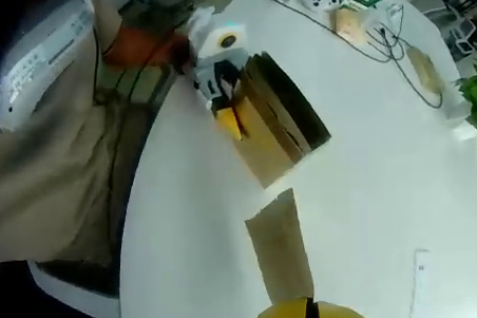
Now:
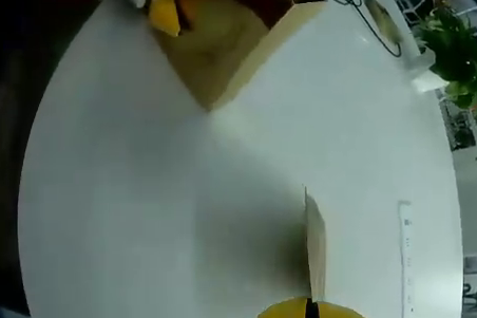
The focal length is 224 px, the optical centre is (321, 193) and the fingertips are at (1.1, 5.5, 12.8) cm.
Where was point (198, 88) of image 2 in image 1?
[257, 172]
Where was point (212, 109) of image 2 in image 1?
[268, 185]
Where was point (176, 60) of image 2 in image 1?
[240, 149]
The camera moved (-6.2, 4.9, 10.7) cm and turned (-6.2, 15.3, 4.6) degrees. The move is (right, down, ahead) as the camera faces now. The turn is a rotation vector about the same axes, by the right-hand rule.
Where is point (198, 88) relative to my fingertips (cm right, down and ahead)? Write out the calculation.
Same point in image 1: (257, 172)
Lens distortion: too large to triangulate
Estimated depth ≈ 17.5 cm
Right of the camera ≈ -11.9 cm
Down from the camera ≈ -10.1 cm
Offset = (right, down, depth) - fingertips = (-11.9, -10.1, 17.5) - (1.1, 5.5, 12.8) = (-13.0, -15.6, 4.7) cm
Between the fingers? no
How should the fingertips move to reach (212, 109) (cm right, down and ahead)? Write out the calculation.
Same point in image 1: (268, 185)
Lens distortion: too large to triangulate
Estimated depth ≈ 19.2 cm
Right of the camera ≈ -10.8 cm
Down from the camera ≈ -8.3 cm
Offset = (right, down, depth) - fingertips = (-10.8, -8.3, 19.2) - (1.1, 5.5, 12.8) = (-11.9, -13.8, 6.4) cm
Between the fingers? no
